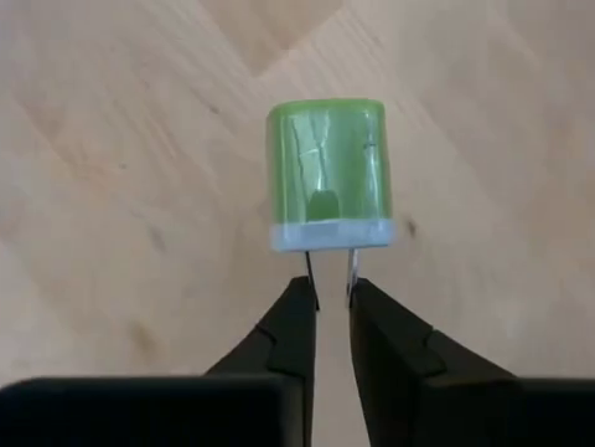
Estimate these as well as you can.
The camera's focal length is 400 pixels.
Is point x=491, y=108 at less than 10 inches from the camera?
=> Yes
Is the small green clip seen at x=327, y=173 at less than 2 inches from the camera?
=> No
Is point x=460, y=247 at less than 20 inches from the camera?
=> Yes
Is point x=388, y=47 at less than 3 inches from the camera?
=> No
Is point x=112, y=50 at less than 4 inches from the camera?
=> No
